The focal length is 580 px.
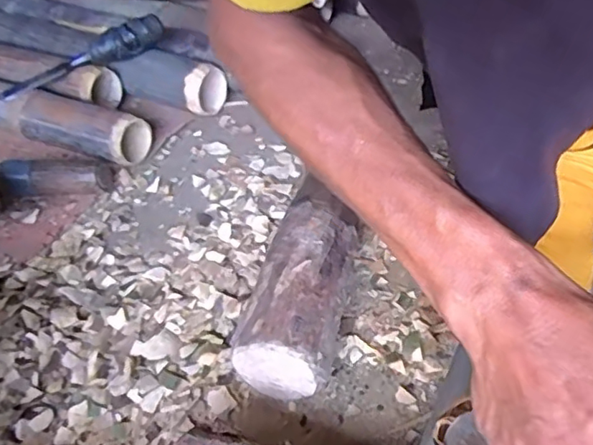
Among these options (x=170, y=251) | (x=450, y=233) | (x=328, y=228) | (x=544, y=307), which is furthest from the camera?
(x=170, y=251)

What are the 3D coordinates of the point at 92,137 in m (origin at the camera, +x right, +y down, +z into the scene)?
(-0.211, -0.088, 0.611)

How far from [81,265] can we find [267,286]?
0.701 ft

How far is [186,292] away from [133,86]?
302 mm

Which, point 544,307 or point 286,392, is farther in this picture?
point 286,392

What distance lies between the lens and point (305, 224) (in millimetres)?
476

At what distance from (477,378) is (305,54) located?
180 mm

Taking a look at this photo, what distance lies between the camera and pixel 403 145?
11.18 inches

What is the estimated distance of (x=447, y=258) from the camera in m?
0.26

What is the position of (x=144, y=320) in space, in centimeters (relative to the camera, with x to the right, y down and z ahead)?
(-13.1, 8.5, 50.6)

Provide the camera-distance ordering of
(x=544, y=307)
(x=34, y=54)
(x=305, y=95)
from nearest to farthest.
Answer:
(x=544, y=307) < (x=305, y=95) < (x=34, y=54)

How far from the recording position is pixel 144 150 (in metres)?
0.64

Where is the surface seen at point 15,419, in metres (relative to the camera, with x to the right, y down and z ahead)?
(-0.209, 0.147, 0.443)

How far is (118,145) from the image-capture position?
604 millimetres

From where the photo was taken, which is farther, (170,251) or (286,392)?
(170,251)

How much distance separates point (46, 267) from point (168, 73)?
282 mm

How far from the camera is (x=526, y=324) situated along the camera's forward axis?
233mm

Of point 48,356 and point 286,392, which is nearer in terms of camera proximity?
point 286,392

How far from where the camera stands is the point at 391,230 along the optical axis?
0.28 meters

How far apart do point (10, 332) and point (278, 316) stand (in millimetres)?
247

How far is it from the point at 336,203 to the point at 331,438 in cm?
18.8

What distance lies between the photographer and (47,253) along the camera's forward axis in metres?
0.57

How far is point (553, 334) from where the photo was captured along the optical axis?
22.6 centimetres
